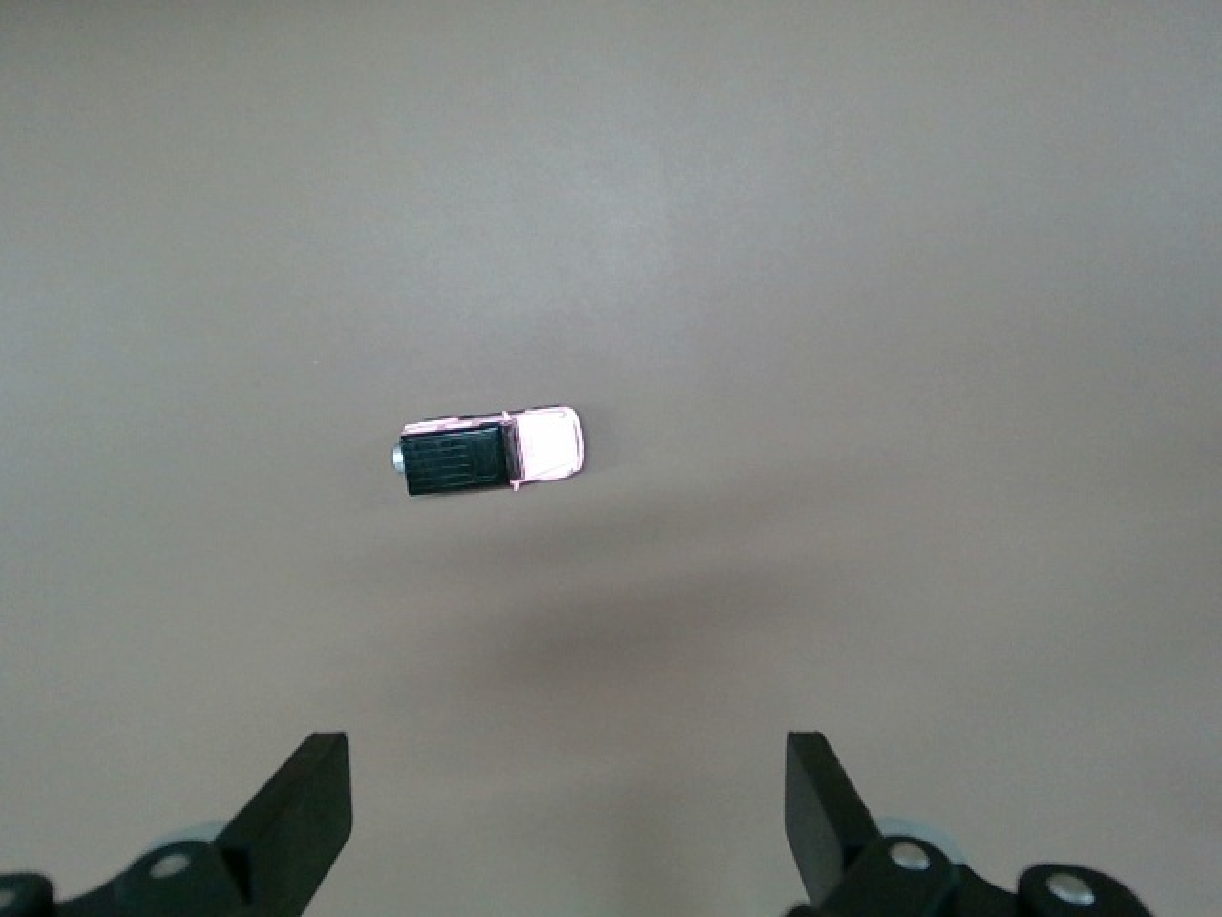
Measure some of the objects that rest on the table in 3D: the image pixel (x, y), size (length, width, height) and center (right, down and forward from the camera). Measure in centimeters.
1. pink toy car: [508, 449], [12.6, 5.0, 4.5], [-8.4, -0.7, 52.3] cm

